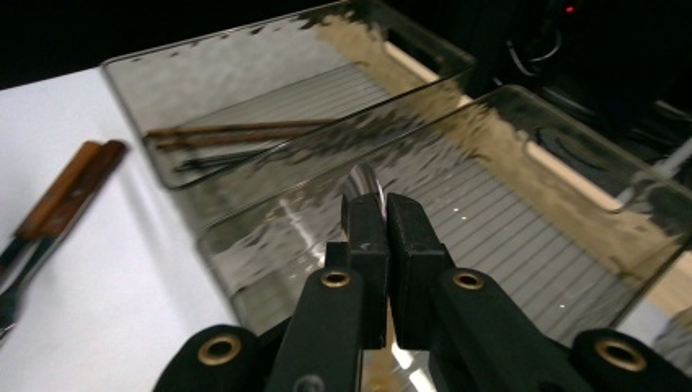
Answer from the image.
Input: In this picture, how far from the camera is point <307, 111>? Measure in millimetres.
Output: About 358 millimetres
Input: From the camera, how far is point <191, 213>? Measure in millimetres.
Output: About 217 millimetres
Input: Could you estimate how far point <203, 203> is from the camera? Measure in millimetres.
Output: About 214 millimetres
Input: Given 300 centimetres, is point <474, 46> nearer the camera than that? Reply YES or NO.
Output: YES
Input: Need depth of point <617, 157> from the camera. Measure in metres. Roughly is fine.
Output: About 0.24 metres
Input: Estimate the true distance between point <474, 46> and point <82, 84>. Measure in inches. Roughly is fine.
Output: About 47 inches
